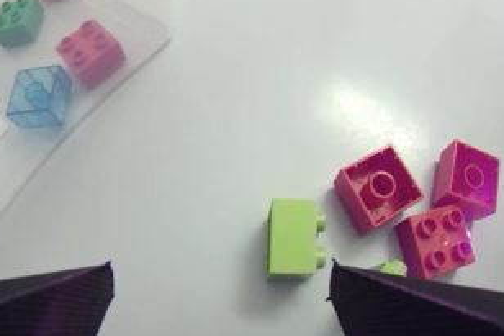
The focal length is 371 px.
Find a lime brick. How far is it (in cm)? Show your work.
Location: (288, 238)
Edge pixels: (296, 199), (296, 279)
Size in pixels = 279 - 199 = 80 px
Actual size ~ 3.3 cm
Distance from the camera = focal length * actual size / size in pixels = 371 * 3.3 / 80 = 15.3 cm
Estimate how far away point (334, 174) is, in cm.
18.9
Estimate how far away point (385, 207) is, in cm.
16.8
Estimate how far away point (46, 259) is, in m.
0.184
